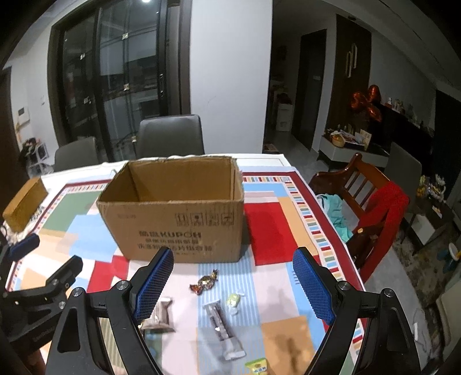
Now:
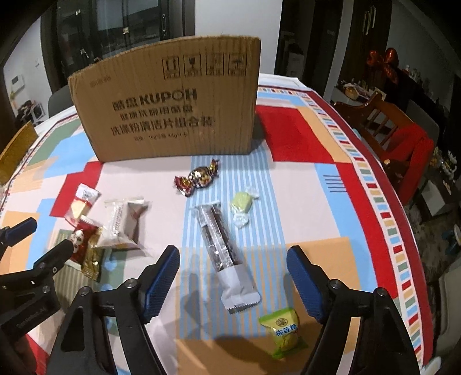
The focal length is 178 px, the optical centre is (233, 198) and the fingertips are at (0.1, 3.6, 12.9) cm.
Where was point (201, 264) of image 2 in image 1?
[211, 337]
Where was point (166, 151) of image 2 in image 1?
[179, 260]
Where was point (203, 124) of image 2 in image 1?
[205, 249]
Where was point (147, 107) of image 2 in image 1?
[166, 238]
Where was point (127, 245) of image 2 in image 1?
[164, 327]
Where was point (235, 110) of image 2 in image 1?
[227, 242]
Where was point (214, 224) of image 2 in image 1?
[217, 316]
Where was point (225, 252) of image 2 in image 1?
[224, 331]
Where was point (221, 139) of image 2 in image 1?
[218, 256]
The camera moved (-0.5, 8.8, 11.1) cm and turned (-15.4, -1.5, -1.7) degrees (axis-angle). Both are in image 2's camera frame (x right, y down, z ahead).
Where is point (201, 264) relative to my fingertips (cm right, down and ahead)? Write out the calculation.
Same point in image 1: (211, 337)
Lens distortion: too large to triangulate
Estimated depth ≈ 15.1 cm
Right of the camera ≈ -2.9 cm
Down from the camera ≈ 6.0 cm
Offset = (right, down, depth) − fingertips = (-2.9, 6.0, 15.1) − (0.1, 3.6, 12.9) = (-3.0, 2.4, 2.2) cm
Between the fingers? no
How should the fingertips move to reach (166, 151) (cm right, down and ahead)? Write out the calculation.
Same point in image 1: (179, 260)
Lens distortion: too large to triangulate
Estimated depth ≈ 21.7 cm
Right of the camera ≈ -8.8 cm
Down from the camera ≈ -6.2 cm
Offset = (right, down, depth) − fingertips = (-8.8, -6.2, 21.7) − (0.1, 3.6, 12.9) = (-8.9, -9.8, 8.8) cm
Between the fingers? no
